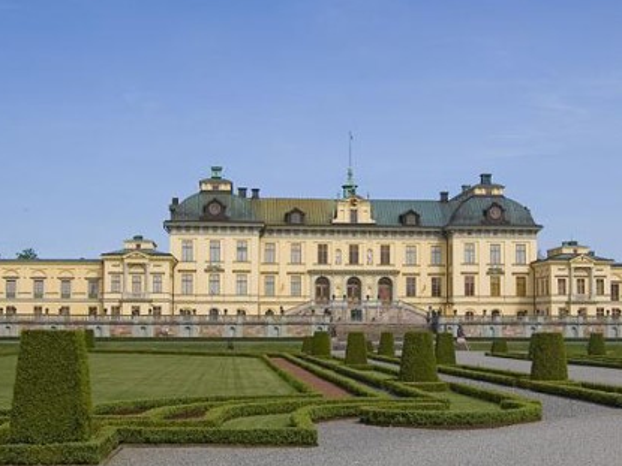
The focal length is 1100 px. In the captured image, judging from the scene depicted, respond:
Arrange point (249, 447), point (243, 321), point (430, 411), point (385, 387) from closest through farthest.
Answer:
1. point (249, 447)
2. point (430, 411)
3. point (385, 387)
4. point (243, 321)

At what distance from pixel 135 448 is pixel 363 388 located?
28.2 ft

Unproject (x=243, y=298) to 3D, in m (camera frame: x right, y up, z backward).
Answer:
(-4.38, -4.29, -71.81)

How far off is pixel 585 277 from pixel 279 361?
3924cm

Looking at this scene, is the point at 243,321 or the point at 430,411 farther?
the point at 243,321

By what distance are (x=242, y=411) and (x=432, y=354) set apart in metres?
7.15

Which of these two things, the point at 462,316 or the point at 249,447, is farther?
the point at 462,316

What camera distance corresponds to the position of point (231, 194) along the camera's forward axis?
7284 cm

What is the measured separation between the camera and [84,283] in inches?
2857

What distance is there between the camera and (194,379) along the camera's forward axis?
87.1 ft

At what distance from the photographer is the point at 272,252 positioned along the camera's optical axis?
240ft

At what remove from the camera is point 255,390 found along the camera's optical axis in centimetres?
2306

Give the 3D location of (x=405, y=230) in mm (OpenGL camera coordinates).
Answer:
(6326, 200, -73446)

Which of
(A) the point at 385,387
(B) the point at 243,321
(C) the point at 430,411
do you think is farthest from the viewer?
(B) the point at 243,321

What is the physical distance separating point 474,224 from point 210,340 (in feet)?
72.0

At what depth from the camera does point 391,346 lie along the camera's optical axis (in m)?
40.5

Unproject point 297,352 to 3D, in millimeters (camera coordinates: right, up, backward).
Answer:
(-540, -4831, -44378)

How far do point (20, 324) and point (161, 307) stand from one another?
9191mm

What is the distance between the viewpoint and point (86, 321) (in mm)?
63716

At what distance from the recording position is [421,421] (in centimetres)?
1607

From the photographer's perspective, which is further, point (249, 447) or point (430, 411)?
point (430, 411)

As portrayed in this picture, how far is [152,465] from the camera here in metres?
12.2

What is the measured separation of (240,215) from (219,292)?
5.26m
